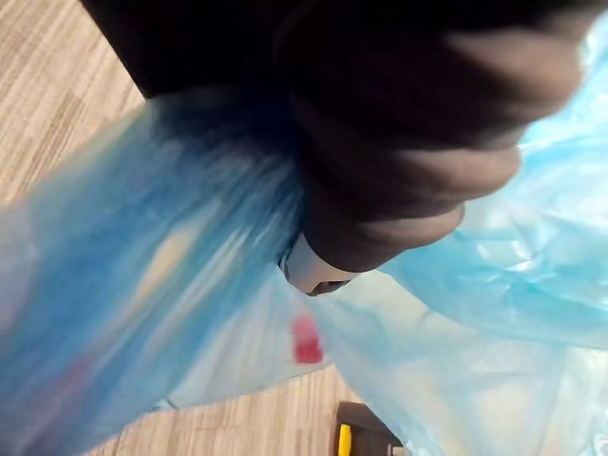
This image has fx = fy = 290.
Straight-line distance, point (108, 271) to point (258, 123), in meters? 0.079 m
Measure how far point (42, 73) and point (129, 297) are from each other. Use meters. 0.668 m
What distance separates point (23, 282) from the camera, in meters? 0.112 m
